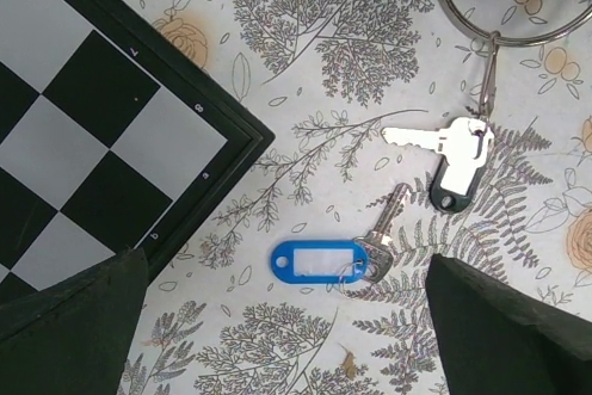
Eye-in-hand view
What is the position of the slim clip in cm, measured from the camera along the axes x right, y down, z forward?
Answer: (9.6, -6.3, 24.9)
